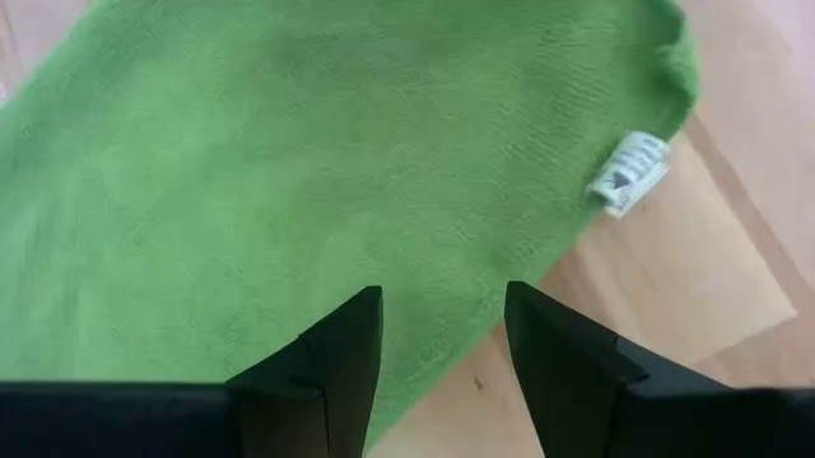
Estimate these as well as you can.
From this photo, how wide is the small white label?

roughly 16 mm

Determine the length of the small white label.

roughly 26 mm

